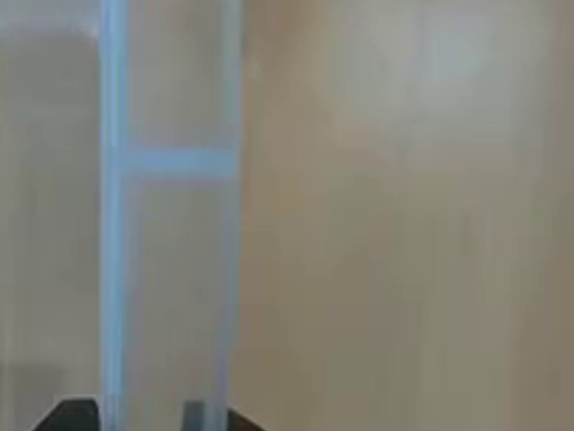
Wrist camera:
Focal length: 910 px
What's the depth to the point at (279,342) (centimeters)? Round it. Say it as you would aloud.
Twenty-four centimetres
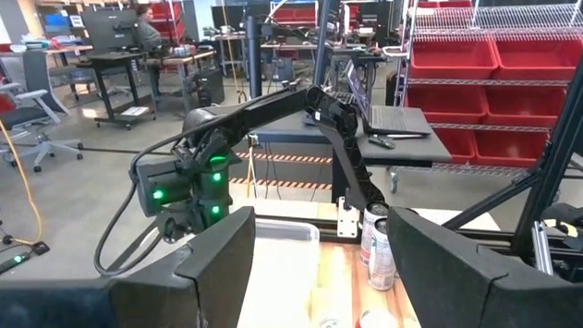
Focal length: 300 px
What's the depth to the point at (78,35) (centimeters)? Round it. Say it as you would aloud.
Four hundred forty-five centimetres
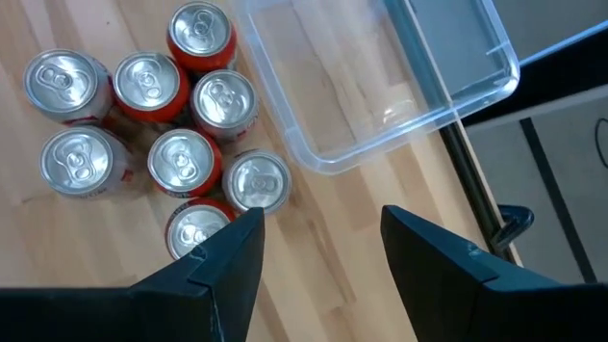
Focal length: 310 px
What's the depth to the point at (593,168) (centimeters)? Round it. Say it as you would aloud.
One hundred sixty-one centimetres
